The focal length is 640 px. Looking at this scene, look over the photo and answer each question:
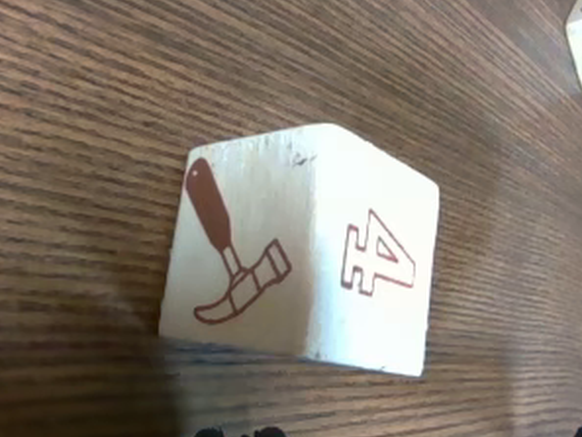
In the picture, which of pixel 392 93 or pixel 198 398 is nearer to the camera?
pixel 198 398

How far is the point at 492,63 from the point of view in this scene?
7.67 inches

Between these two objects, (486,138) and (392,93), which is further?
(486,138)

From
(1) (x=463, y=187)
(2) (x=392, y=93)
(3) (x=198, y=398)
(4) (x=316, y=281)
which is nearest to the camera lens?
(4) (x=316, y=281)

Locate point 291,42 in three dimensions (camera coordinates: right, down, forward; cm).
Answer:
(0.0, -3.4, 12.4)

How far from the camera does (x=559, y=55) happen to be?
23.8 centimetres

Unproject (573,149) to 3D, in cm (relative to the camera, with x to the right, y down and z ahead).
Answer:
(10.4, -2.5, 24.5)

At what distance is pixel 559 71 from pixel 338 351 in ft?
0.635

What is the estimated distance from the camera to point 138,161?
0.096 metres

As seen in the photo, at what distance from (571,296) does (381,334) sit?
175mm

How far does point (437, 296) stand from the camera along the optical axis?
0.163 meters

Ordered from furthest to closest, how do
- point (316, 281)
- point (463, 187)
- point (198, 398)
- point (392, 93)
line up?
point (463, 187) → point (392, 93) → point (198, 398) → point (316, 281)

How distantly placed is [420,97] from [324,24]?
0.128 feet

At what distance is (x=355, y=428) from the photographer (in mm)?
135

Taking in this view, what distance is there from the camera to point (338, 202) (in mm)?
82

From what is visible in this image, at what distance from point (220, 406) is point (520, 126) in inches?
5.76

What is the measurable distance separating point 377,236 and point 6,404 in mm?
53

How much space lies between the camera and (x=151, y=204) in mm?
97

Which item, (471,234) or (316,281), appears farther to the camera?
(471,234)

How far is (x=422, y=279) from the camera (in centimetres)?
9.5

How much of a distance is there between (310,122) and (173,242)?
44 millimetres

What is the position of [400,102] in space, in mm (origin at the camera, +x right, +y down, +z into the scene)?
(26, -27, 154)

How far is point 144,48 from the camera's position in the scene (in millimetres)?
97
